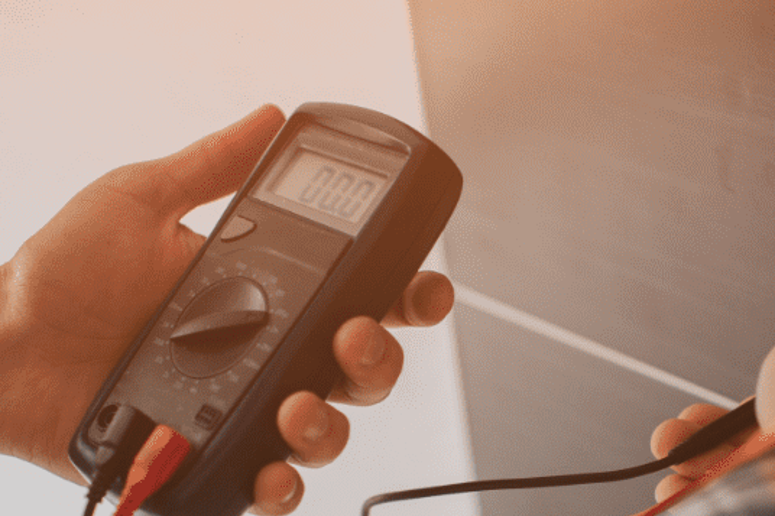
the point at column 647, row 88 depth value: 60.6 cm.
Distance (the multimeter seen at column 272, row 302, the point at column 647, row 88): 15.1 cm.
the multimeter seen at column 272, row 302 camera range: 62.5 cm.
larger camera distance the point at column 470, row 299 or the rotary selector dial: The point at column 470, row 299.
